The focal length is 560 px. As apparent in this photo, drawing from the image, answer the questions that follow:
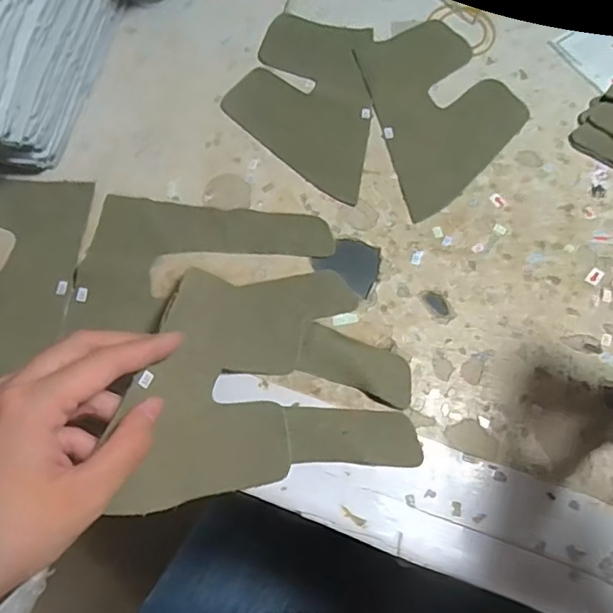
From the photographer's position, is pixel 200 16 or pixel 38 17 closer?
pixel 38 17

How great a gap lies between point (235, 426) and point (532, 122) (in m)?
0.28

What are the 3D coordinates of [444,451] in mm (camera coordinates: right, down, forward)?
(75, 79, 306)

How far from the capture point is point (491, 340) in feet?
1.07

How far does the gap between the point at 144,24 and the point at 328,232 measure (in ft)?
0.70

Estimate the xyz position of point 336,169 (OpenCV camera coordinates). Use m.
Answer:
(0.020, -0.089, 0.365)

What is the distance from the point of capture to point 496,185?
36.3 cm

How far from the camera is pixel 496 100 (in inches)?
15.00

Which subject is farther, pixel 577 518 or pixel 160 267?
pixel 160 267

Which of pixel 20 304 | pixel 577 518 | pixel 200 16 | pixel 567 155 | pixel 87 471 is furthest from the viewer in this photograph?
pixel 200 16

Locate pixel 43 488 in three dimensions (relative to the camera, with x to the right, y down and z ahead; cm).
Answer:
(-10.3, 7.1, 21.8)

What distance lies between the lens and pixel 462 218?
13.93 inches

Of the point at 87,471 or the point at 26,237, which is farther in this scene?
the point at 26,237

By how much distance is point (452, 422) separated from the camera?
0.31 m

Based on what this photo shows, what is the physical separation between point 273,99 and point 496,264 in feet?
0.60

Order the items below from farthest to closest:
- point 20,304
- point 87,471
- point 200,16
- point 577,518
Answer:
point 200,16
point 20,304
point 577,518
point 87,471

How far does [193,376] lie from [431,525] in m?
0.15

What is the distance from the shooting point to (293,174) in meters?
0.36

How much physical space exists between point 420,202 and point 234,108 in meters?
0.14

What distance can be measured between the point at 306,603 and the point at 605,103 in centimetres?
43.4

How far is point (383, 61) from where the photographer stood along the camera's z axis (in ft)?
1.29

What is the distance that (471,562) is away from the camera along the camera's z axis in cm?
28.6

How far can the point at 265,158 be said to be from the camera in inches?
14.49
